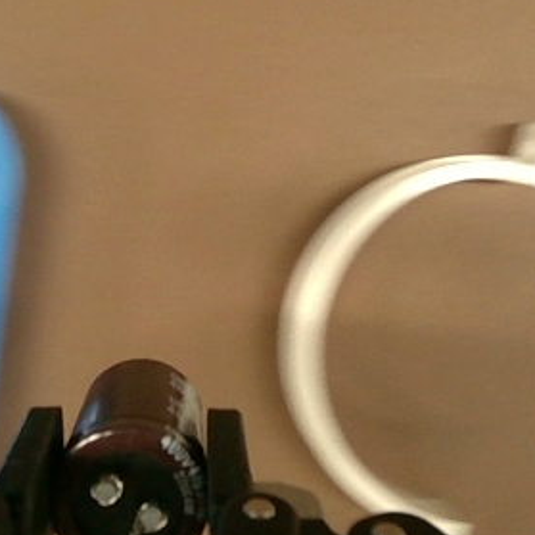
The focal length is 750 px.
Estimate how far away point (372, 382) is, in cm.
32.9
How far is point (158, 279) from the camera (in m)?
0.319
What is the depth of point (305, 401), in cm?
30.8
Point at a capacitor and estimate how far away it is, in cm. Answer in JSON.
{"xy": [131, 486], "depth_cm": 13.6}
